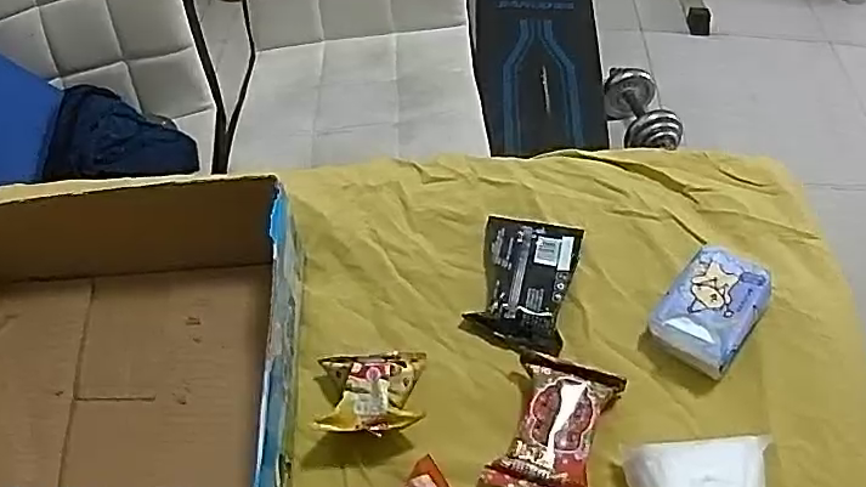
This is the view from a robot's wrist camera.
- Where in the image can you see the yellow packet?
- (371, 395)
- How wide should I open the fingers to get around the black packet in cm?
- 6.9cm
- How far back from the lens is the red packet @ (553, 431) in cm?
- 52.8cm
